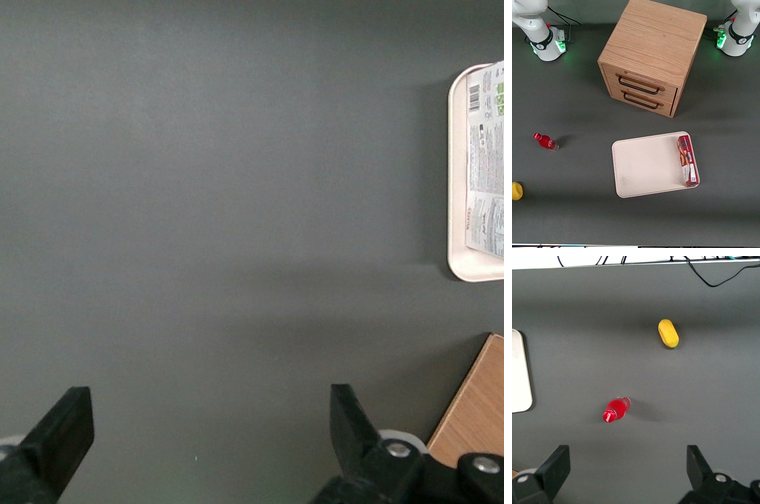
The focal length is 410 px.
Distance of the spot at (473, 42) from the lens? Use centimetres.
49.4
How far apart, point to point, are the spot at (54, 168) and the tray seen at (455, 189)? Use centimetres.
51.1
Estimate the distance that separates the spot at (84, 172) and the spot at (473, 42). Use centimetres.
49.7
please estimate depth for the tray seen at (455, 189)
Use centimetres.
52.5
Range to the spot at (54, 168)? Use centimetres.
50.6
